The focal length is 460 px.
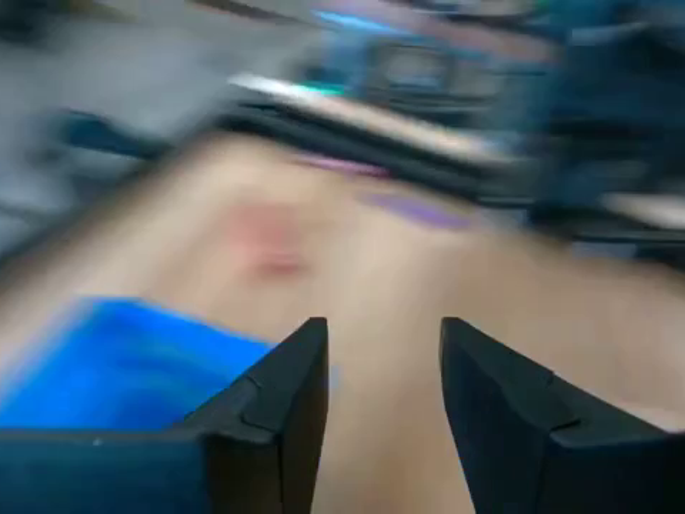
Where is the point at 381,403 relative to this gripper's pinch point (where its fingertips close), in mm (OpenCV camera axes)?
(12, 68, 167)

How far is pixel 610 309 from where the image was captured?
0.394 m

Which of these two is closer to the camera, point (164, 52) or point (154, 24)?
point (164, 52)

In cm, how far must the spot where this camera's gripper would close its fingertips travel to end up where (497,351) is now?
3.1

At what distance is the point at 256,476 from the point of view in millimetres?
47

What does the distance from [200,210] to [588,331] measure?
0.332 m

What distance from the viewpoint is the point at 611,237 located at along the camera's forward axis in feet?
1.527

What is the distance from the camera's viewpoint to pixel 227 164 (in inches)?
17.98

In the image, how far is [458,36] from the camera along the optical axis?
4.522 feet

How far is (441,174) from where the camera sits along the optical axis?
1.629ft

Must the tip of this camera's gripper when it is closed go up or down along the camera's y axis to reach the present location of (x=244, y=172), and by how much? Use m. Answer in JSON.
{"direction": "up", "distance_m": 0.103}

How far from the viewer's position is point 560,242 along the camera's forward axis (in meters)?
0.468

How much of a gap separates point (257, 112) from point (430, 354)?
351 millimetres

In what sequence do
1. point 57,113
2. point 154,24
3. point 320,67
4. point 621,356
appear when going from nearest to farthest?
point 621,356 → point 57,113 → point 320,67 → point 154,24

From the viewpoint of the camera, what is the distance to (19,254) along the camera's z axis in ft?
1.002

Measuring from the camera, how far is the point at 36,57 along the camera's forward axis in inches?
107.25

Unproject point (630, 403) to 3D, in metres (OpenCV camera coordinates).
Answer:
(0.199, 0.101, 0.314)

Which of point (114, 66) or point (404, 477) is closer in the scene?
point (404, 477)

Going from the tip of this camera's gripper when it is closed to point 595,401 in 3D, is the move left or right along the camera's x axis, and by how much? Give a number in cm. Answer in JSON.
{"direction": "right", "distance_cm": 2.5}

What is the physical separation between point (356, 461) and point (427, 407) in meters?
0.060

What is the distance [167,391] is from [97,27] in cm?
387.6

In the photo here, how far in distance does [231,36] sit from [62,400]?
4033 millimetres

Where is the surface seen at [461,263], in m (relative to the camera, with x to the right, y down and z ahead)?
(0.105, 0.006, 0.406)

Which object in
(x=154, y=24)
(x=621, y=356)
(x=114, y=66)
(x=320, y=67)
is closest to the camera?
(x=621, y=356)

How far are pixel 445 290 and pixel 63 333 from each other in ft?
0.874

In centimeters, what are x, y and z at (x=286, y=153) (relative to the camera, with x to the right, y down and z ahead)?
(-6.1, -11.1, 49.9)
